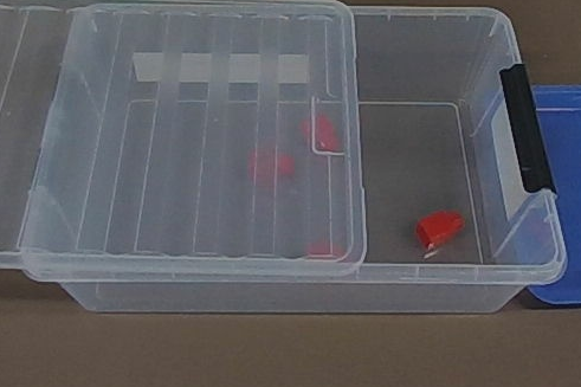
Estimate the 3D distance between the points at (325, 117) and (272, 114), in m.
0.065
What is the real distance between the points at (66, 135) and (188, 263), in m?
0.226
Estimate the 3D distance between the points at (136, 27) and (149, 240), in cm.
30.8
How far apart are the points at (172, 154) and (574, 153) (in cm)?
58.4
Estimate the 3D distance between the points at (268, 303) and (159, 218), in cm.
21.3
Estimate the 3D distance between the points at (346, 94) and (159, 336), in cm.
37.3
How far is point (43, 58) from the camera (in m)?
0.908
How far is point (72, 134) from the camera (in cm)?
84.7
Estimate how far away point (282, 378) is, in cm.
85.9
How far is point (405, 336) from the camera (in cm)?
89.3
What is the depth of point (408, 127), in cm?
107.2
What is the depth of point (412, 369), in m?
0.868
